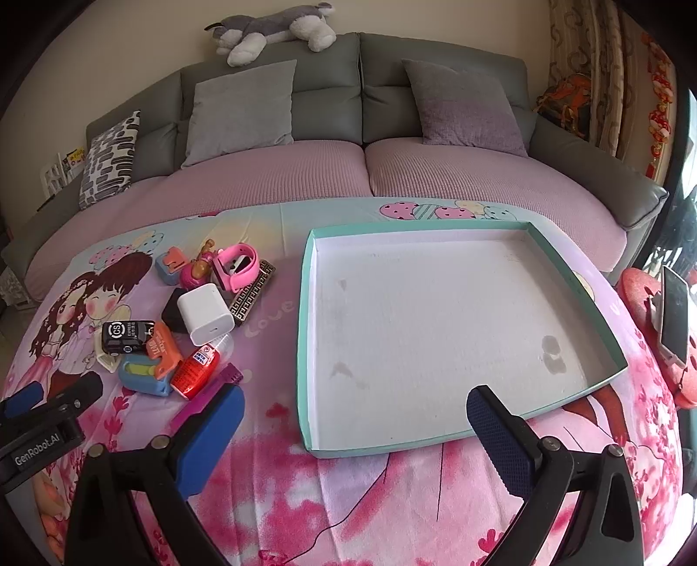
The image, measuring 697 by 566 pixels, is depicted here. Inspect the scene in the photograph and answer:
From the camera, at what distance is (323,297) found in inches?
10.23

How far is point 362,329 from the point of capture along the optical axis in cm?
23.2

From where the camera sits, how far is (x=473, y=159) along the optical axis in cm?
59.1

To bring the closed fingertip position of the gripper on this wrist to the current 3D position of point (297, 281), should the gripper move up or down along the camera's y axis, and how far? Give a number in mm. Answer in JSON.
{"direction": "up", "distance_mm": 64}

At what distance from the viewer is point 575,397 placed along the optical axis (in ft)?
0.52

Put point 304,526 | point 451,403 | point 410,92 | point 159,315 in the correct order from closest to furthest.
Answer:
1. point 304,526
2. point 451,403
3. point 159,315
4. point 410,92

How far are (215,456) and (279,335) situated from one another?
16.2cm

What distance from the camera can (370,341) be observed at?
224 millimetres

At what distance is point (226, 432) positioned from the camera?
0.289ft

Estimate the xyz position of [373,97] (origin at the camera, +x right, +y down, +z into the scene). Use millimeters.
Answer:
(74, -774, 764)

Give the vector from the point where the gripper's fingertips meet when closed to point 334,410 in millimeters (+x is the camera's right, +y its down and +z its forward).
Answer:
(-15, 39, 57)

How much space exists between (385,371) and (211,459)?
151 mm

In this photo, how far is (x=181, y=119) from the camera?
2.540ft

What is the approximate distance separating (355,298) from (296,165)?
47.9 centimetres

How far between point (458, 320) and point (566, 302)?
148mm

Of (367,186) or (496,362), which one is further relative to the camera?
(367,186)

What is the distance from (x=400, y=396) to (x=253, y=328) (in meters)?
0.15

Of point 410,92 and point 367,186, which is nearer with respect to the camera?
point 367,186

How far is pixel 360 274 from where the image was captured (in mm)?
278

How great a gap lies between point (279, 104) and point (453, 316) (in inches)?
34.65

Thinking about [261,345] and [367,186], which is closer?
[261,345]

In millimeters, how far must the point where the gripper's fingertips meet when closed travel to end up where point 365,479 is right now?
81

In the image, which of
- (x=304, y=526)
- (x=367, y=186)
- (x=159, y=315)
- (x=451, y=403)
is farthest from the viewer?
(x=367, y=186)

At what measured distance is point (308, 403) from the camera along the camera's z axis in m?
0.19

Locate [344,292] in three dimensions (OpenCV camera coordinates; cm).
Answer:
(-0.9, -1.4, 26.1)

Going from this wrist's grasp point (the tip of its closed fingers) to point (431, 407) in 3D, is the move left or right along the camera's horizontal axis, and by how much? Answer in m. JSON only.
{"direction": "right", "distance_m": 0.057}

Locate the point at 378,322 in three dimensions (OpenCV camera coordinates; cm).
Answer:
(2.2, 1.3, 23.6)
